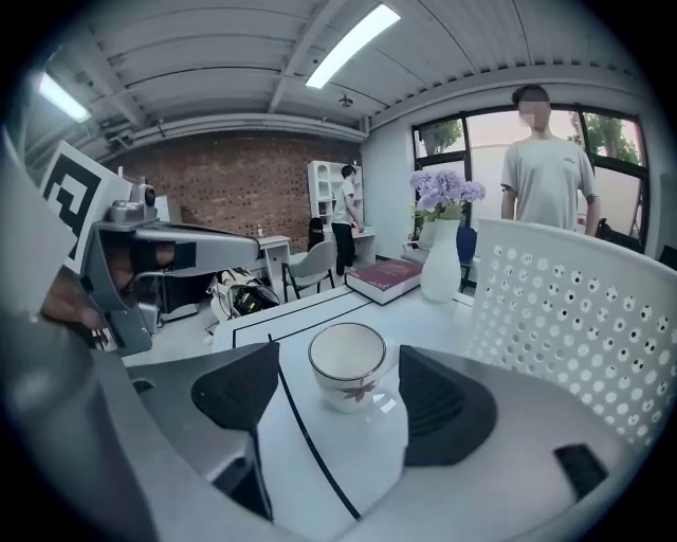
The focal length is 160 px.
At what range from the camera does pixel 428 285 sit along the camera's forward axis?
366 mm

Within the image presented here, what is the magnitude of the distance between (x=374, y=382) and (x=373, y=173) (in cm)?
344.3

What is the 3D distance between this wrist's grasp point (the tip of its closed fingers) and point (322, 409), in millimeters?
137

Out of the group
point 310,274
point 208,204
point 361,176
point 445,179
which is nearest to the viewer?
point 445,179

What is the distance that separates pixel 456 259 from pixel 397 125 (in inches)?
123.68

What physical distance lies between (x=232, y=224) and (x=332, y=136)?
2.371m

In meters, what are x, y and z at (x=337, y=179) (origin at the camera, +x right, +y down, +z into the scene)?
(-0.016, -1.573, 2.605)

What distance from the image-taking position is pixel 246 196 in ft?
7.063

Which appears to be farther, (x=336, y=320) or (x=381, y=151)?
(x=381, y=151)

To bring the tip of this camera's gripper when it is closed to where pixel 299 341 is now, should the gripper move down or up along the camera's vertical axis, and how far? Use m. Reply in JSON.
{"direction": "down", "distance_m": 0.085}

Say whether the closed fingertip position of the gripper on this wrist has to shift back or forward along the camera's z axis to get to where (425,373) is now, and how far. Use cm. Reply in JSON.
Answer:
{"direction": "back", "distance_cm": 4.6}

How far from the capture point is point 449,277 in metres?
0.333

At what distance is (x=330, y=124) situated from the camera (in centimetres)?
209.7

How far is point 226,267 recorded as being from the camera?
0.406 feet

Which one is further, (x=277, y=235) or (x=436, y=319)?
(x=277, y=235)

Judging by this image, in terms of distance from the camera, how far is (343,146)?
2.723m

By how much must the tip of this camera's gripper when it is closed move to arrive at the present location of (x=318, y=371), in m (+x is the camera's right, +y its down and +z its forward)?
(-0.010, 0.035, 0.018)

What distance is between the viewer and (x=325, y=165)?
2358 millimetres

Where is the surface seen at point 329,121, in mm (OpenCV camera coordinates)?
(-178, -2806, 2403)

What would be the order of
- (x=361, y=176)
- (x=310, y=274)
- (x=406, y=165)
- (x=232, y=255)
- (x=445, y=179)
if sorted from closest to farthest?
1. (x=232, y=255)
2. (x=445, y=179)
3. (x=310, y=274)
4. (x=406, y=165)
5. (x=361, y=176)

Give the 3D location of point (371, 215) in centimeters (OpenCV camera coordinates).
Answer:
(68.1, -110.4, 318.5)

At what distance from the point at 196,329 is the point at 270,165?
8.298ft

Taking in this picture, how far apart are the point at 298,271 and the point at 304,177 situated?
204.5cm

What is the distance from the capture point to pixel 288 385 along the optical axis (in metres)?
0.196

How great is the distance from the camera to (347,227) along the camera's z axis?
2247 millimetres

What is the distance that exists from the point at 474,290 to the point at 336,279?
199.5cm

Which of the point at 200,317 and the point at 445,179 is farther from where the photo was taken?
the point at 200,317
